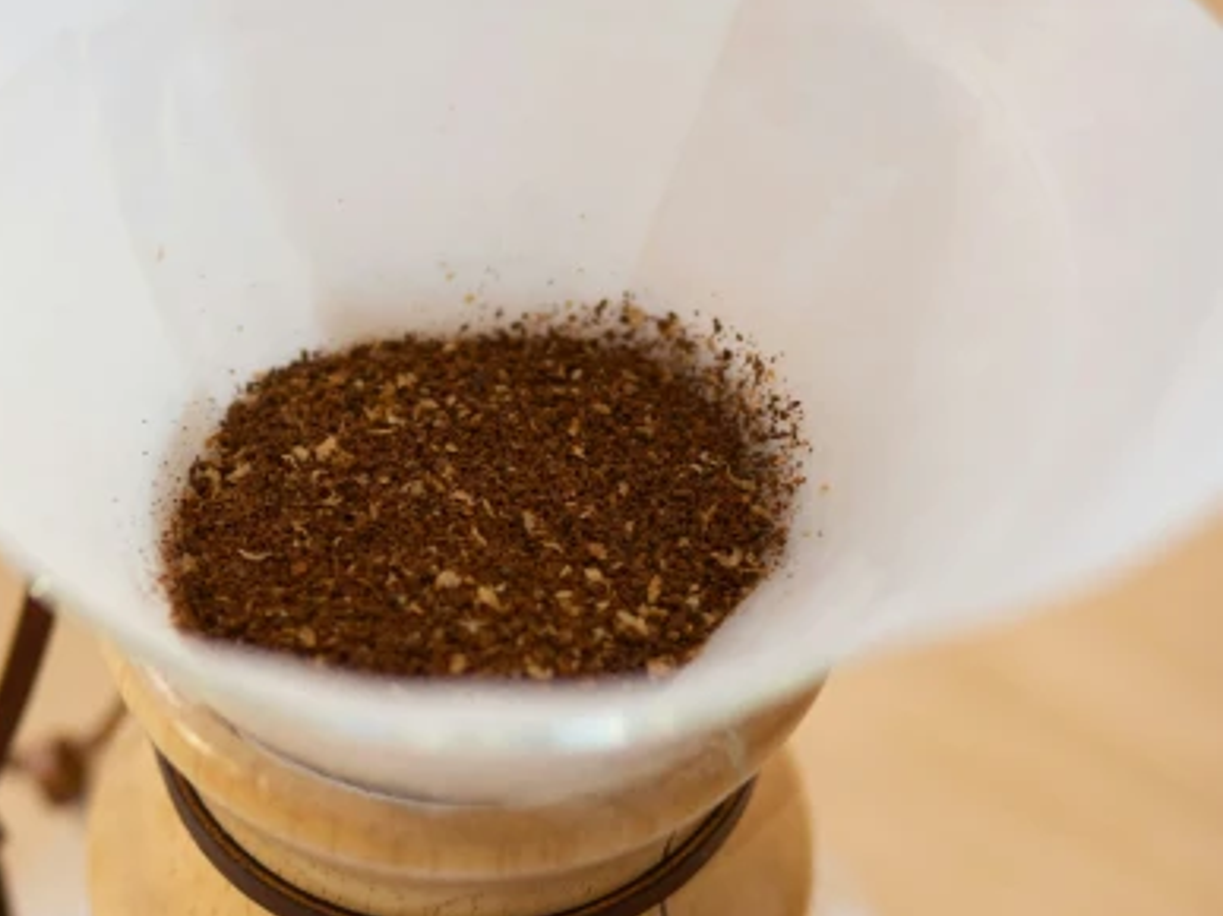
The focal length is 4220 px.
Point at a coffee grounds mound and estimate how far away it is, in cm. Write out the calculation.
Position in the image: (494, 503)
Opposite edges: (165, 541), (797, 459)
Apparent size = sqrt((797 - 165)^2 + (541 - 459)^2) = 637 px
Actual size ≈ 7.2 cm
Depth = focal length * actual size / apparent size = 4220 * 7.2 / 637 = 47.7 cm
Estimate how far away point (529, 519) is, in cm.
47.6
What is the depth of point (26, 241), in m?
0.473
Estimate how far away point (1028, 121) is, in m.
0.469
